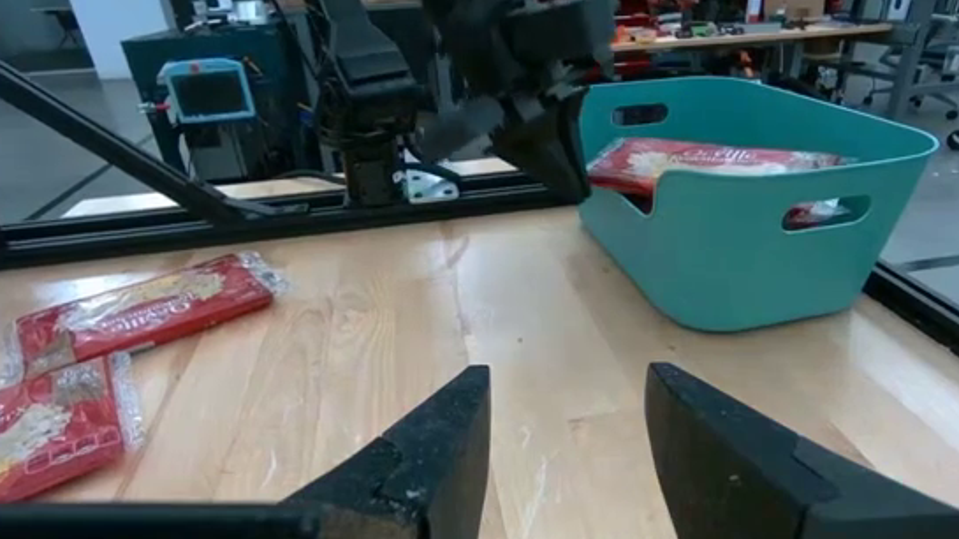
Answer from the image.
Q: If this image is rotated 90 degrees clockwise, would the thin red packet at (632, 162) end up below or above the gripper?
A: Below.
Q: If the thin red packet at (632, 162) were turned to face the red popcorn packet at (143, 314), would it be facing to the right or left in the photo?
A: Left.
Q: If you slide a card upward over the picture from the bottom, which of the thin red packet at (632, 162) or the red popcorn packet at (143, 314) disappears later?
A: The thin red packet.
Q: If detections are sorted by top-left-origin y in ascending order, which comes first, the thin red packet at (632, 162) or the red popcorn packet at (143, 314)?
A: The thin red packet.
